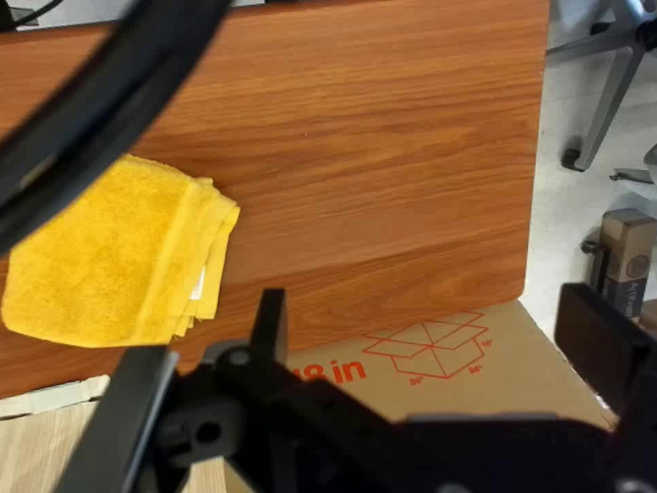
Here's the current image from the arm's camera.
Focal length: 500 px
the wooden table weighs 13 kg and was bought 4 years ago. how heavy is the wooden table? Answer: the wooden table weighs 13 kg.
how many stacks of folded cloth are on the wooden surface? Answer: there's one stack of folded cloth.
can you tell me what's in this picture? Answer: a wood-grain tabletop with a pile of folded yellow cloths on it, a cardboard box below, part of a chair base on the floor to the right, and dark gripper parts in the foreground.
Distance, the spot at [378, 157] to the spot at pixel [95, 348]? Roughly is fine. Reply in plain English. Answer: The distance of the spot at [378, 157] from the spot at pixel [95, 348] is about 0.32 m.
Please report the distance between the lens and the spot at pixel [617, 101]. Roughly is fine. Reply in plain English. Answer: The spot at pixel [617, 101] is at a depth of 1.30 m.
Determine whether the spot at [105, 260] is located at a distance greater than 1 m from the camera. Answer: No
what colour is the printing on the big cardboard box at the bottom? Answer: the printing on it is red.
